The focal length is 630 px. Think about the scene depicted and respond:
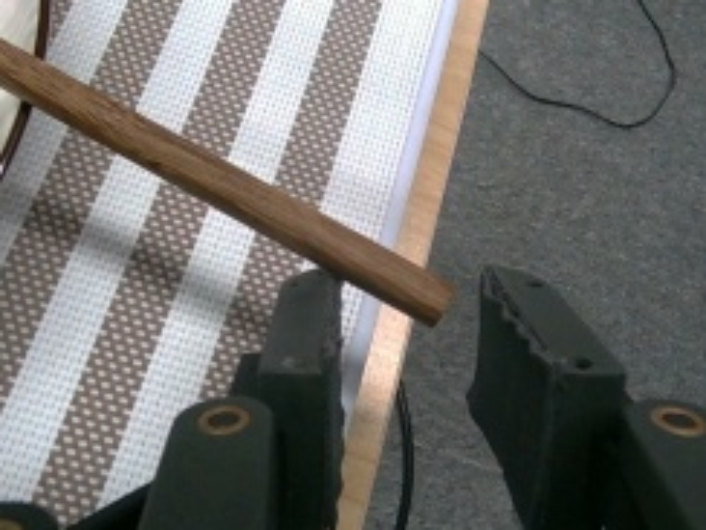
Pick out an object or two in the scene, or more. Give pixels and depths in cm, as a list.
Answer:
- wooden stick [105,131]: 8.6 cm

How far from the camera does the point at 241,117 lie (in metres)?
0.143

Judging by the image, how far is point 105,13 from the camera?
0.476 feet

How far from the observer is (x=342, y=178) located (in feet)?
0.466

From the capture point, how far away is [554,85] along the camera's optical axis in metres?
0.960

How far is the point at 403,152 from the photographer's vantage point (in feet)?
0.482

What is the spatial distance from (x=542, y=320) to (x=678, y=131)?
40.47 inches

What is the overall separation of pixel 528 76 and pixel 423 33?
868mm

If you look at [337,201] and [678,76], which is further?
[678,76]

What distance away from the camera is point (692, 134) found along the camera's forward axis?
3.191 ft

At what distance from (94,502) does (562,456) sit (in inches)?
3.36

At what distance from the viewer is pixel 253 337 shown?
0.128m

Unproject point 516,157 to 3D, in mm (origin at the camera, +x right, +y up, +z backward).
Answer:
(236, 154, -912)

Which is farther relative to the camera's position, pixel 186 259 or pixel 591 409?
pixel 186 259

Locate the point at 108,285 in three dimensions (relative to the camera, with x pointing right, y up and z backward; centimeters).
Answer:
(-4.9, -0.4, -12.7)

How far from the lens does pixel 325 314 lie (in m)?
0.085

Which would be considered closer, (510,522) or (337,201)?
(337,201)

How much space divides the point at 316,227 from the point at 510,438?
0.039m
